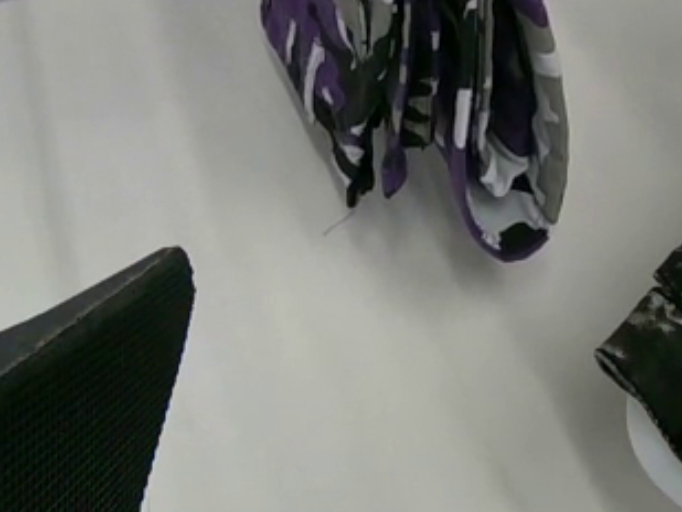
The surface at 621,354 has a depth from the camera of 34 centimeters.
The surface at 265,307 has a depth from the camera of 52 centimeters.
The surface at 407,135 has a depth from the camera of 43 centimeters.
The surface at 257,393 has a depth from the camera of 49 centimeters.
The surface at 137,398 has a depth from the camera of 13 centimeters.
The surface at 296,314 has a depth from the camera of 52 centimeters.
